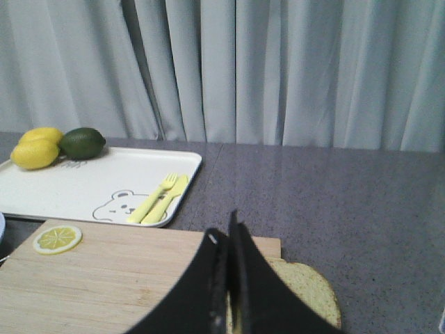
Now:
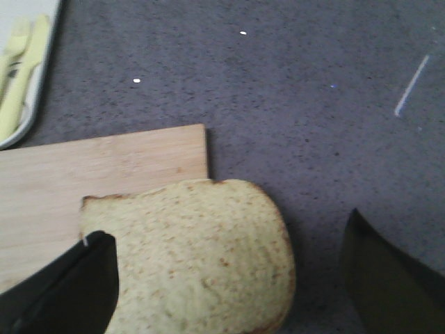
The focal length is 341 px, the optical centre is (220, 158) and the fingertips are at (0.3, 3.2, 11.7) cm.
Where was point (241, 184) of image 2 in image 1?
[305, 266]
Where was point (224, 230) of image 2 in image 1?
[293, 287]
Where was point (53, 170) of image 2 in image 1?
[181, 242]
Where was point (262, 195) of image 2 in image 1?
[319, 275]
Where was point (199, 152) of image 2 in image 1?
[276, 252]
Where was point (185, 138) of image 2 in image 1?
[267, 244]
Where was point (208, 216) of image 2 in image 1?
[283, 278]
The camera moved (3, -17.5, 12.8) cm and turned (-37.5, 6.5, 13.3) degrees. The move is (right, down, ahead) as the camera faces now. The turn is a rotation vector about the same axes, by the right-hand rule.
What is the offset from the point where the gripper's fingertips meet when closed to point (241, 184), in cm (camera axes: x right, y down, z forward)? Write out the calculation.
In image 1: (305, 266)
Lens distortion: small
Corrected for the turn = (305, 266) rotated by (37.5, -6.5, -13.3) degrees = (261, 18)
Disparity in y = 18 - 184 = -166 px
Pixels from centre = 18 - 158 = -140 px
Depth = (focal length * move down - pixels from centre * move ahead) / disparity = (341 * (-17.5) - (-140) * 12.8) / (-166) = (-5967.5 - (-1792)) / (-166) = -4175.5 / (-166) = 25.2 cm
Right of the camera = (x - centre x) * depth / focal length = (241 - 220) * 25.2 / 341 = 1.6 cm
Down from the camera = (y - centre y) * depth / focal length = (184 - 158) * 25.2 / 341 = 1.9 cm
From the fingertips = (right, down, depth) - fingertips = (1.6, 1.9, 25.2) - (0.3, 3.2, 11.7) = (1.3, -1.3, 13.5) cm
Is that point where the fingertips would close? no
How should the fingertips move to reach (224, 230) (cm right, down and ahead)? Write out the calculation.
In image 1: (293, 287)
Lens distortion: small
Corrected for the turn = (293, 287) rotated by (37.5, -6.5, -13.3) degrees = (252, 41)
Disparity in y = 41 - 230 = -189 px
Pixels from centre = 41 - 158 = -117 px
Depth = (focal length * move down - pixels from centre * move ahead) / disparity = (341 * (-17.5) - (-117) * 12.8) / (-189) = (-5967.5 - (-1497.6)) / (-189) = -4469.9 / (-189) = 23.7 cm
Right of the camera = (x - centre x) * depth / focal length = (224 - 220) * 23.7 / 341 = 0.3 cm
Down from the camera = (y - centre y) * depth / focal length = (230 - 158) * 23.7 / 341 = 5.0 cm
From the fingertips = (right, down, depth) - fingertips = (0.3, 5.0, 23.7) - (0.3, 3.2, 11.7) = (0.0, 1.8, 12.0) cm
Is that point where the fingertips would close? no
